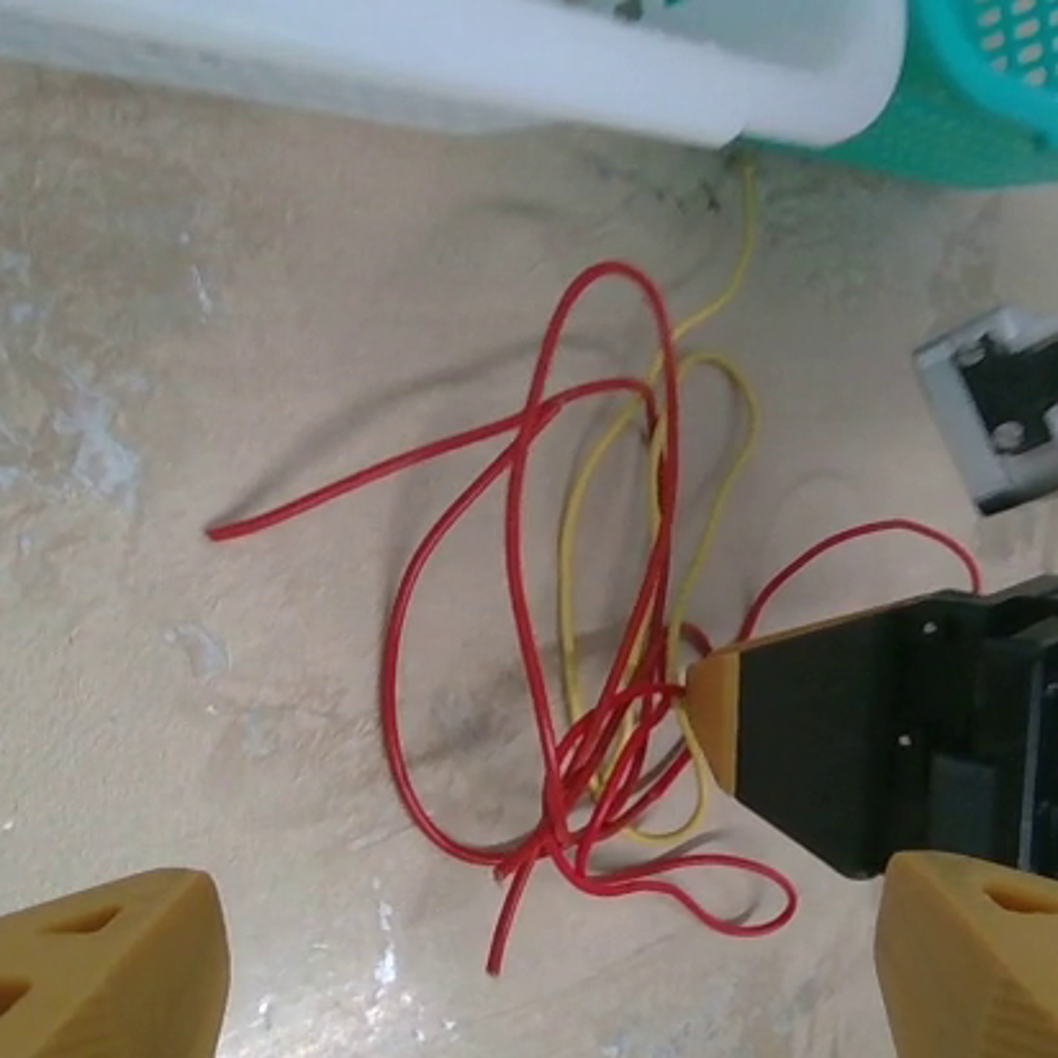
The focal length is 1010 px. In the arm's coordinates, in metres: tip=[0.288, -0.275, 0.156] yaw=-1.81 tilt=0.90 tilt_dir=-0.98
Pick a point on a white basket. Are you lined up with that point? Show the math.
White basket: pixel (365, 29)
Where the gripper would land, going straight down: (88, 791)
Error right in the picture ≈ -0.007 m (measured parallel to the ground, though from here the point appears right of the landing spot)
Error up in the picture ≈ 0.103 m
Picture right, in the arm's axes = (cos(yaw), sin(yaw)) = (cos(-1.81), sin(-1.81)) = (-0.237, -0.972)
Picture up, in the arm's axes = (-sin(yaw), cos(yaw)) = (0.972, -0.237)
Move = error right · picture right + error up · picture up = -0.007 · (-0.237, -0.972) + 0.103 · (0.972, -0.237) = (0.102, -0.018) m
Goal = tip + move = (0.288, -0.275) + (0.102, -0.018) = (0.390, -0.293) m
Length of the move = √(0.102² + (-0.018)²) = 0.104 m
Lined up (within 0.02 m)? 0.104 ≥ 0.02, so no
